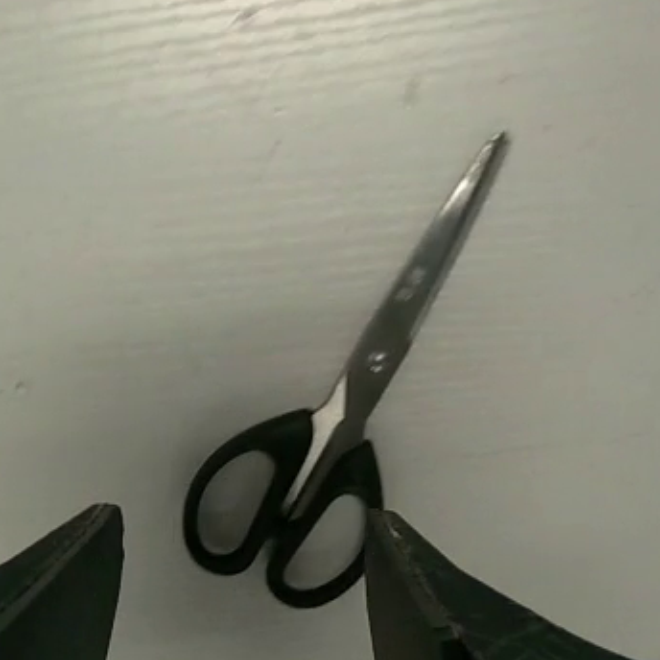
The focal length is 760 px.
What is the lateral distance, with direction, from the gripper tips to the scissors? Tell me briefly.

Roughly 2.1 cm right.

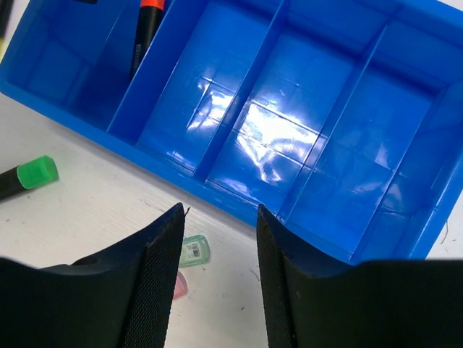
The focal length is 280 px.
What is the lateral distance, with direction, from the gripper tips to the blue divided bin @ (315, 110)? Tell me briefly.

Roughly 8.7 cm right.

